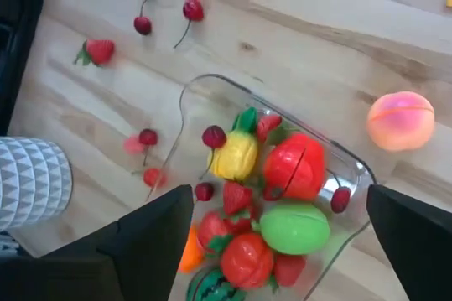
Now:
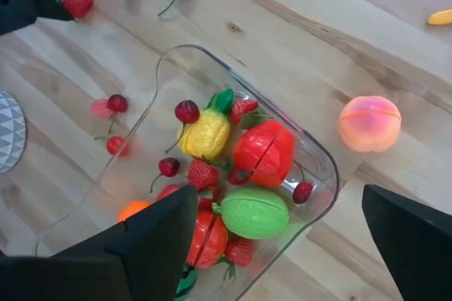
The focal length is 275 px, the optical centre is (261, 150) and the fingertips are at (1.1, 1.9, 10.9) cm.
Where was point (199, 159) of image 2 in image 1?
[231, 181]
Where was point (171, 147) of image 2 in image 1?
[204, 172]
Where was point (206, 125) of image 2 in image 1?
[234, 147]
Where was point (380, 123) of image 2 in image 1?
[411, 119]
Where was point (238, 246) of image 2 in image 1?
[284, 264]
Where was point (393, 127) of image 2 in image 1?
[427, 121]
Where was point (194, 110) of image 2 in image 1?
[220, 134]
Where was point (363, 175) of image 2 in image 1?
[402, 174]
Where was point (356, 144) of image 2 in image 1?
[390, 144]
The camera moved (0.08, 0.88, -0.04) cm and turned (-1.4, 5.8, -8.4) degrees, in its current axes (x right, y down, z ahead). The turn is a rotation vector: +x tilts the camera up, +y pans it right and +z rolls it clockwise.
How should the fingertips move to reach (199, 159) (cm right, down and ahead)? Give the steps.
In image 1: (231, 181)
Lens distortion: small
Without the rotation = (231, 181) rotated by (1.4, -5.8, 8.4) degrees = (199, 168)
Shift in y = 168 - 159 = 9 px, too small to triangulate
Estimated depth ≈ 27.8 cm
Right of the camera = (x - centre x) × depth / focal length = (199 - 261) × 27.8 / 275 = -6.3 cm
Down from the camera = (y - centre y) × depth / focal length = (159 - 150) × 27.8 / 275 = 0.9 cm
From the fingertips = (right, down, depth) - fingertips = (-6.3, 0.9, 27.8) - (1.1, 1.9, 10.9) = (-7.4, -1.0, 16.9) cm
Between the fingers? no
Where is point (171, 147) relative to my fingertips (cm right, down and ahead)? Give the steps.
In image 1: (204, 172)
Lens distortion: small
Without the rotation = (204, 172) rotated by (1.4, -5.8, 8.4) degrees = (172, 155)
Shift in y = 155 - 147 = 8 px, too small to triangulate
Estimated depth ≈ 32.9 cm
Right of the camera = (x - centre x) × depth / focal length = (171 - 261) × 32.9 / 275 = -10.8 cm
Down from the camera = (y - centre y) × depth / focal length = (147 - 150) × 32.9 / 275 = -0.4 cm
From the fingertips = (right, down, depth) - fingertips = (-10.8, -0.4, 32.9) - (1.1, 1.9, 10.9) = (-11.9, -2.3, 22.0) cm
Between the fingers? no
